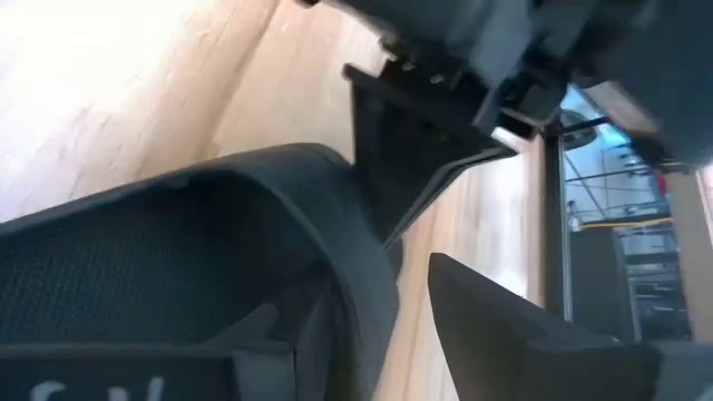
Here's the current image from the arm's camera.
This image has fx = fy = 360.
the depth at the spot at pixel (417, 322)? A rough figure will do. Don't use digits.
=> twenty-three centimetres
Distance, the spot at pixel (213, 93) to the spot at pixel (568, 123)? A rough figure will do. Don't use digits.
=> forty-eight centimetres
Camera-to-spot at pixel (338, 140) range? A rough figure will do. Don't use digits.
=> twenty-one centimetres
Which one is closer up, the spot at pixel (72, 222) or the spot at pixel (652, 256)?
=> the spot at pixel (72, 222)
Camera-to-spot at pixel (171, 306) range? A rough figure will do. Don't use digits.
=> thirteen centimetres
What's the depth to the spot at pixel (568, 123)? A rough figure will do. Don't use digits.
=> forty-eight centimetres
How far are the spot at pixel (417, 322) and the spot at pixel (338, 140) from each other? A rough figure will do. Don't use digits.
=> twelve centimetres
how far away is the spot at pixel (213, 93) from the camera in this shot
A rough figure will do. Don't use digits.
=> sixteen centimetres
